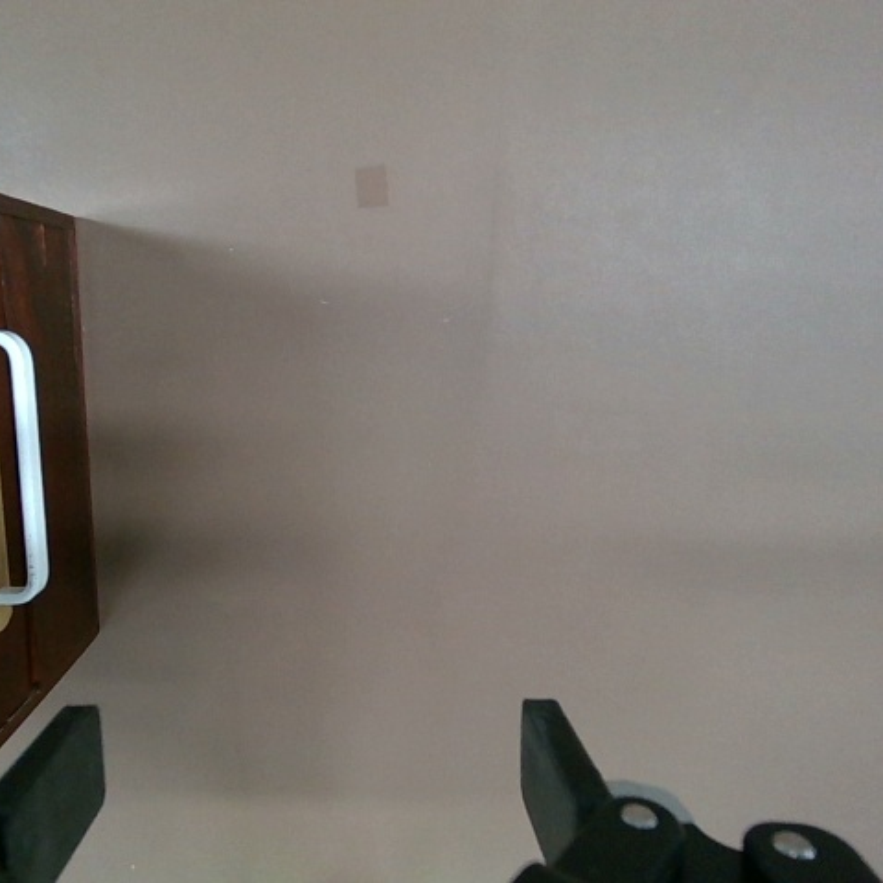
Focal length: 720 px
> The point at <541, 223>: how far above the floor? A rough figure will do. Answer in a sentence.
Its height is 0.00 m.
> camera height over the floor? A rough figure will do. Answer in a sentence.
The camera is at 0.57 m.
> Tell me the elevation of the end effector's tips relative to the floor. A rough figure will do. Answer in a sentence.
The tips are 0.42 m up.
